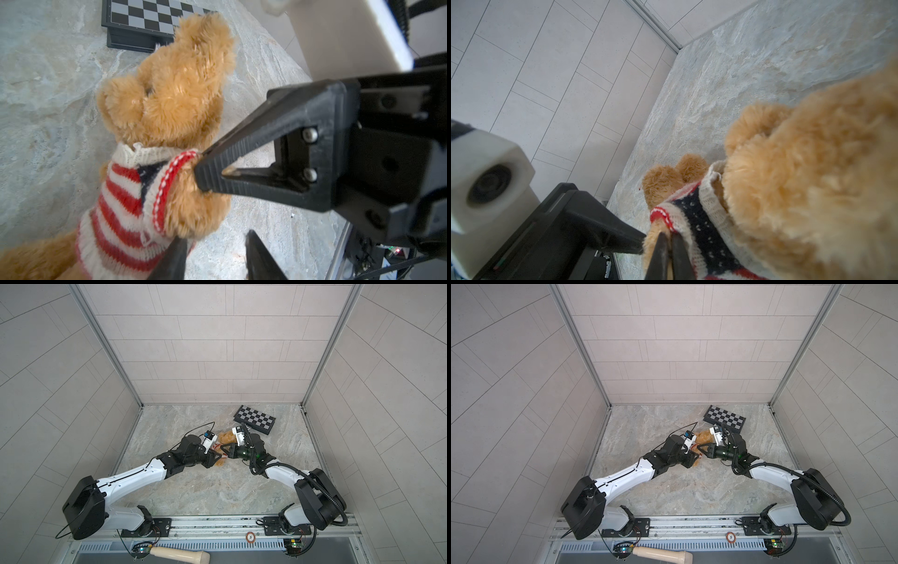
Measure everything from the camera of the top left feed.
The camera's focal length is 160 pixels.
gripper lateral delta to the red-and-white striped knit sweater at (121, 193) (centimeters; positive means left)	6.6
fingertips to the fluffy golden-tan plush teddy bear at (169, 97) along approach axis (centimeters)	6.2
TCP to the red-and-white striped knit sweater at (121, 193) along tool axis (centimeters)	2.5
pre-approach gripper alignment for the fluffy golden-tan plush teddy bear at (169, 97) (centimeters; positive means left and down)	(3.4, -6.7)
